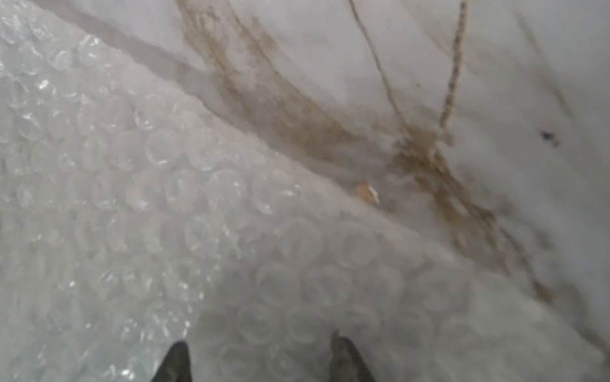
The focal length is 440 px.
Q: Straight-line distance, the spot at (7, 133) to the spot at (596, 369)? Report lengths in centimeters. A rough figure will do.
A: 16 cm
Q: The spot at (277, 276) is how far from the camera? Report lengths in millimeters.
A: 108 mm
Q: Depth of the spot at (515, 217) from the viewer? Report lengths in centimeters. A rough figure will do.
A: 10 cm
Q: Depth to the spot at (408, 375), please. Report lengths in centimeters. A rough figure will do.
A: 10 cm
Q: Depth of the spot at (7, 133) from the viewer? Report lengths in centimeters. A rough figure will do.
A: 13 cm
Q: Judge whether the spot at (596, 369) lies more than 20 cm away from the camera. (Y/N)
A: N
